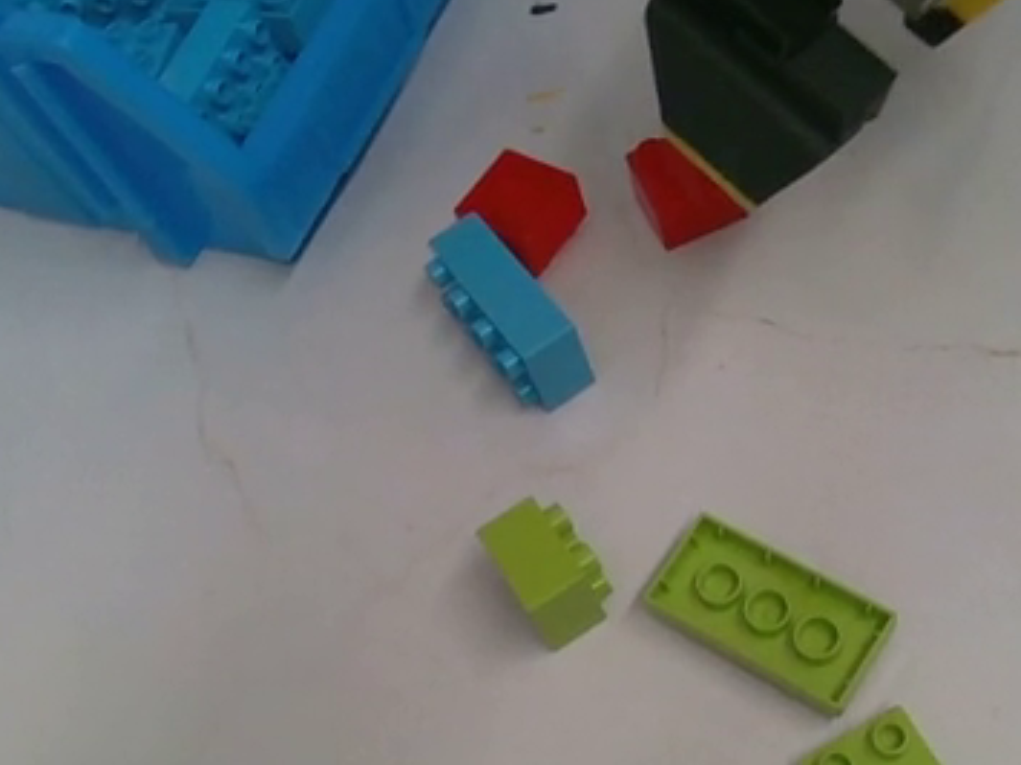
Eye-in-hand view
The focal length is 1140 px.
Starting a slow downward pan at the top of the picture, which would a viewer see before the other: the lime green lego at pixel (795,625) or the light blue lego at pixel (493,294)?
The light blue lego.
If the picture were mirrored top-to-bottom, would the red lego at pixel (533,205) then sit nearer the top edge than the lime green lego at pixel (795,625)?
No.
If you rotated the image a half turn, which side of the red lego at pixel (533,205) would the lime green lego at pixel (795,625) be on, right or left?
Left.
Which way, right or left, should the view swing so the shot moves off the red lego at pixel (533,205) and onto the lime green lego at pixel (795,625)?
Right.
